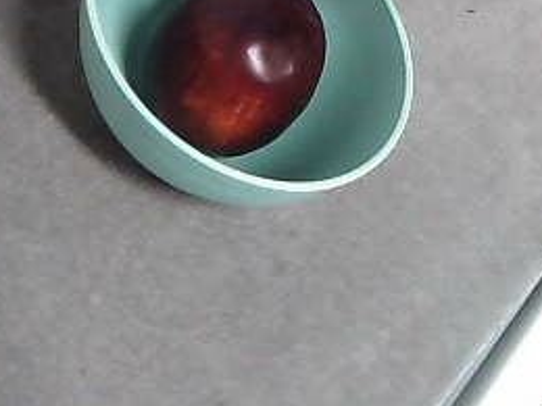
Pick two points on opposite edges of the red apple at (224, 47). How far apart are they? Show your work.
Physical span ≈ 5.4 cm
Endpoints: (179, 7), (300, 113)
Apparent span = √((300 − 179)² + (113 − 7)²) = 161 px
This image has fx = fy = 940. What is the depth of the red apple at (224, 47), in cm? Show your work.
Distance = focal length × physical span ÷ apparent span = 940 × 5.4 ÷ 161 = 31.5 cm
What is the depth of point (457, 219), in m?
0.399
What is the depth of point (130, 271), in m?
0.321
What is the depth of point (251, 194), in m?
0.304
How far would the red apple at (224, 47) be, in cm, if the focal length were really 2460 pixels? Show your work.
Distance = focal length × physical span ÷ apparent span = 2460 × 5.4 ÷ 161 = 82.5 cm
